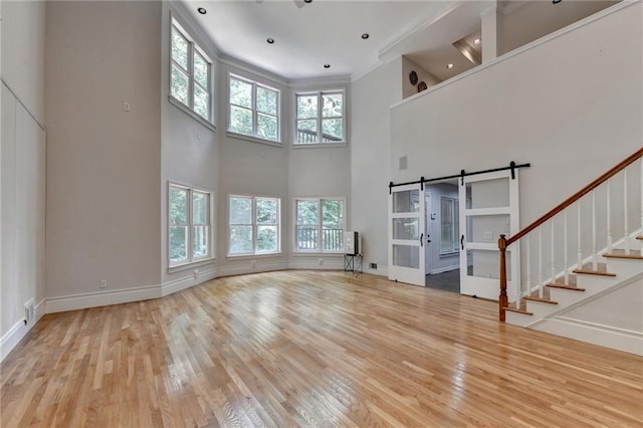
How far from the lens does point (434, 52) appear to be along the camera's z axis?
6.32 meters

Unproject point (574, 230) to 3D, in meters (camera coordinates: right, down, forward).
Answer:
(3.29, 0.22, 3.71)

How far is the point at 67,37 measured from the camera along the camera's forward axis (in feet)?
13.8

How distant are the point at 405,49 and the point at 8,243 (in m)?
7.18

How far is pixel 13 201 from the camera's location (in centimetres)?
301

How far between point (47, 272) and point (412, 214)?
6.15 m

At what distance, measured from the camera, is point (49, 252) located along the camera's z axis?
4.05 meters

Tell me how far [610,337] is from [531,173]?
7.46ft

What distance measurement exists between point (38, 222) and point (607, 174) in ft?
22.5

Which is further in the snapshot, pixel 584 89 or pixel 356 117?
pixel 356 117

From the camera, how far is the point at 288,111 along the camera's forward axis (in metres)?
8.04

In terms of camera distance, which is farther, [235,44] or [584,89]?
[235,44]

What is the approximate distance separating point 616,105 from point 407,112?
10.9ft

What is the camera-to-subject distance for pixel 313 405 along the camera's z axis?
1965 millimetres

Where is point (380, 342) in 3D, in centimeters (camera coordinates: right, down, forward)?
(62, 136, 302)

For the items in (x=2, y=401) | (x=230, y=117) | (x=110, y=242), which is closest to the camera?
(x=2, y=401)

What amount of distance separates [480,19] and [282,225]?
614cm

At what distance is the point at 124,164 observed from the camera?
180 inches

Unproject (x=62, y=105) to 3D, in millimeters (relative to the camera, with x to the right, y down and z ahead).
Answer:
(-3788, -1581, 4168)

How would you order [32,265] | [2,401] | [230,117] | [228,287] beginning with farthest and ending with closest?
[230,117], [228,287], [32,265], [2,401]

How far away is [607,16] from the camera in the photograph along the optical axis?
3.56 metres

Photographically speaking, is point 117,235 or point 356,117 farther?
point 356,117

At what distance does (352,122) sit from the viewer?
7762mm
